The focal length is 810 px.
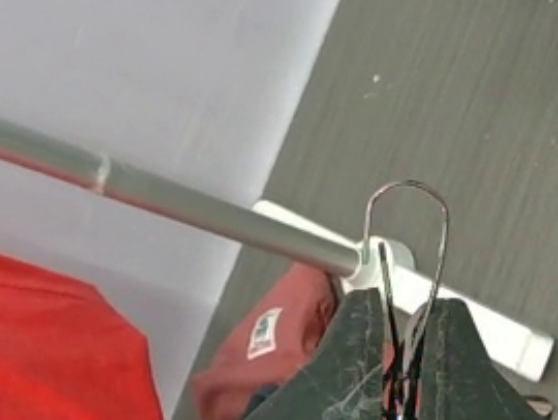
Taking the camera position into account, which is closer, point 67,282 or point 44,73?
point 67,282

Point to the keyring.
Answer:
[408,185]

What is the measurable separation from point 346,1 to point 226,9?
12.1cm

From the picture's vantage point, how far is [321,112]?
2.618 ft

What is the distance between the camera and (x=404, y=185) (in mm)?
670

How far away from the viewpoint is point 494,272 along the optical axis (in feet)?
1.862

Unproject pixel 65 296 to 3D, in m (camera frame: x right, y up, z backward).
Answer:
(-0.155, -0.064, -0.630)

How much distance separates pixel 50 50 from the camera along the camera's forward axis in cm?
73.7

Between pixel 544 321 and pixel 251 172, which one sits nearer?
pixel 544 321

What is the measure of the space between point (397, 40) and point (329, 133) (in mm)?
110

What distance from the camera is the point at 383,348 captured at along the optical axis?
110 millimetres

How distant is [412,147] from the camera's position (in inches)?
26.65

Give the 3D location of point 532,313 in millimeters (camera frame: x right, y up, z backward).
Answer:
(171, -70, -531)

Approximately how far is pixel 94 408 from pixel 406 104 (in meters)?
0.351

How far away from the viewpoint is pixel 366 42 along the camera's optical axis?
2.537 feet

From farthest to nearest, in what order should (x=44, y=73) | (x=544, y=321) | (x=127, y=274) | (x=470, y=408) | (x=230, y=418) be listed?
(x=127, y=274) > (x=44, y=73) > (x=230, y=418) > (x=544, y=321) > (x=470, y=408)

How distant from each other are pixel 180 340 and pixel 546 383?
448mm

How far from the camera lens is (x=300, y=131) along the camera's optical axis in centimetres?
81.7
